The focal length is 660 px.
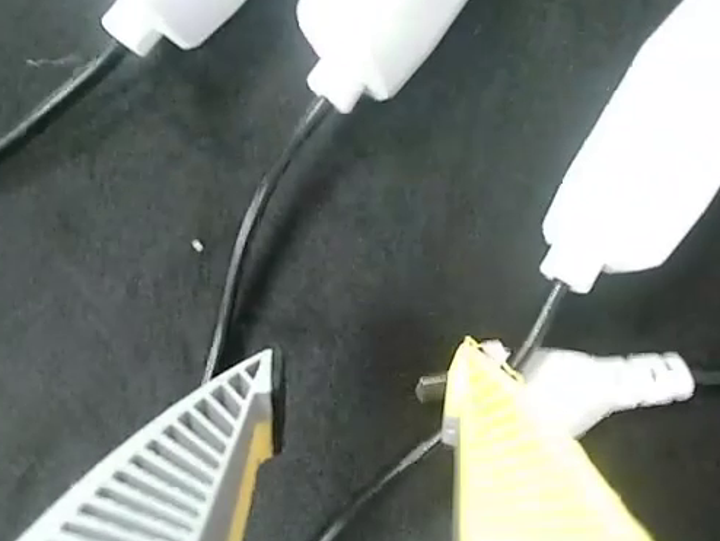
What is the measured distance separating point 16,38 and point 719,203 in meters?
0.170

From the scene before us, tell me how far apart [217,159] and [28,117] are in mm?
46

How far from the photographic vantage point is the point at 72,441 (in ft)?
0.518

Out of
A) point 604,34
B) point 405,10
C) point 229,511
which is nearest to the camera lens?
point 229,511

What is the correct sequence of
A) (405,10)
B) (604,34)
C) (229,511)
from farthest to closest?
(604,34), (405,10), (229,511)

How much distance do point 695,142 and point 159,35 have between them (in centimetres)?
11.2

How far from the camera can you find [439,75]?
0.153 metres

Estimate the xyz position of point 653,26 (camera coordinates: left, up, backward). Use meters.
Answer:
(-0.064, 0.053, -0.150)

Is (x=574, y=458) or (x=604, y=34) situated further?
(x=604, y=34)

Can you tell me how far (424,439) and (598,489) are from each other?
0.202ft

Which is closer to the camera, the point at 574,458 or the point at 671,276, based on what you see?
the point at 574,458

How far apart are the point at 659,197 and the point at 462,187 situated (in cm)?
4.3

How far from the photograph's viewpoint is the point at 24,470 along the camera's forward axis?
6.25 inches

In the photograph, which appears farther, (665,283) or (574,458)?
(665,283)

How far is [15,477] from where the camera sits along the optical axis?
0.522 ft

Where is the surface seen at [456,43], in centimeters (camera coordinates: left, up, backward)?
(-2.2, 5.2, -15.3)

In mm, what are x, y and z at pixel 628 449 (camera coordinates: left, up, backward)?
(-58, -39, -148)

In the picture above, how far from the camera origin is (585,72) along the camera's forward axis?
0.151 meters

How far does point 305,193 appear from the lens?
155 mm

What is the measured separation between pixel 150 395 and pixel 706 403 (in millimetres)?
124

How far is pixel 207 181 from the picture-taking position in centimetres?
15.7

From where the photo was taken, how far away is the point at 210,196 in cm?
15.7

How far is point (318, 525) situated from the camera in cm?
15.3
